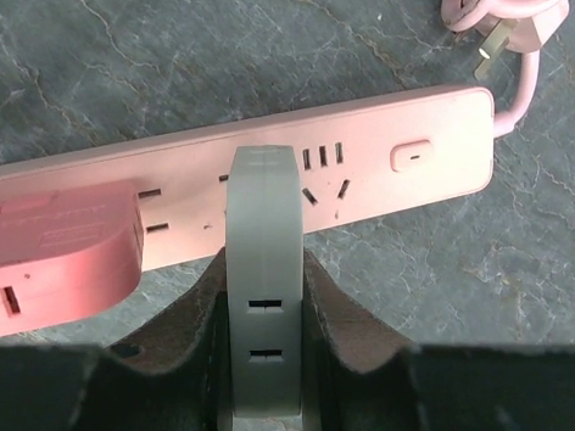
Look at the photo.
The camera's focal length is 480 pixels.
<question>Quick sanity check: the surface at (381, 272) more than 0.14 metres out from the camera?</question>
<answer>yes</answer>
